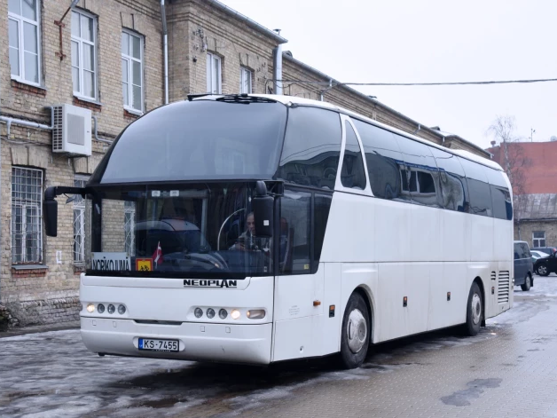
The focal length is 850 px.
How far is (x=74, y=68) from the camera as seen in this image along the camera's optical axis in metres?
19.2

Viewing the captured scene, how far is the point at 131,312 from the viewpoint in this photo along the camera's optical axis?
9.11m

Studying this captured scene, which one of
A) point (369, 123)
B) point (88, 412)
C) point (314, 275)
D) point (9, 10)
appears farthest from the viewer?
point (9, 10)

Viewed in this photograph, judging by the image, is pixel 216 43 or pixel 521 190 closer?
pixel 216 43

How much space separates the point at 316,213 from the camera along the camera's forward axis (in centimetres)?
976

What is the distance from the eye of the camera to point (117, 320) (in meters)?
9.19

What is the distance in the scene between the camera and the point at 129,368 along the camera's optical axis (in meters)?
10.7

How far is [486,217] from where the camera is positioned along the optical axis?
55.0 ft

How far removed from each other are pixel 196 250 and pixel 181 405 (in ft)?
5.30

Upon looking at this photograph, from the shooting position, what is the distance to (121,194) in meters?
9.38

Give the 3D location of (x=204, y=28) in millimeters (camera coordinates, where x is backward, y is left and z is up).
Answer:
(-23473, 2055, 4997)

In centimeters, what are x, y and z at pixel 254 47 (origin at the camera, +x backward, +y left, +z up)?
(-2655, 74, 507)

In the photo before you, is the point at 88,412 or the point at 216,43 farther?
the point at 216,43

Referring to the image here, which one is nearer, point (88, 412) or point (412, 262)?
point (88, 412)

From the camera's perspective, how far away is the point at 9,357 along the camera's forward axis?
39.0 ft

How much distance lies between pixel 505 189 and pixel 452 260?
15.1 feet

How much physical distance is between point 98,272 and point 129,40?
516 inches

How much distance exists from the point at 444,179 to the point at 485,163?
11.5 feet

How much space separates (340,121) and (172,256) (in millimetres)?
3080

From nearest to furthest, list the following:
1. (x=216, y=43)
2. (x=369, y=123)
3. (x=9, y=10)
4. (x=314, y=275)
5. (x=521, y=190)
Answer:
(x=314, y=275) → (x=369, y=123) → (x=9, y=10) → (x=216, y=43) → (x=521, y=190)

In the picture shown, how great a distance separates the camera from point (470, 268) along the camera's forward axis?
51.2 ft

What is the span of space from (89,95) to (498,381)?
1297 cm

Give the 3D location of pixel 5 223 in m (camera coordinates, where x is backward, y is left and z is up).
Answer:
(-16.75, 5.40, -0.28)
